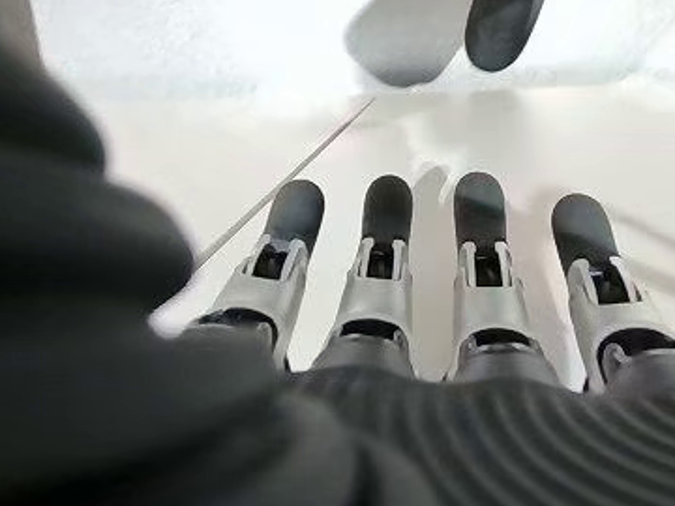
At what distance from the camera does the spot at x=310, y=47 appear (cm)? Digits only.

53.5

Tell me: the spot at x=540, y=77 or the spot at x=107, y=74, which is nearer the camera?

spot at x=540, y=77

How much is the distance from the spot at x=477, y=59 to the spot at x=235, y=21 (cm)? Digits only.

23.8

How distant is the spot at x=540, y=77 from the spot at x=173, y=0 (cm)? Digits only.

36.5

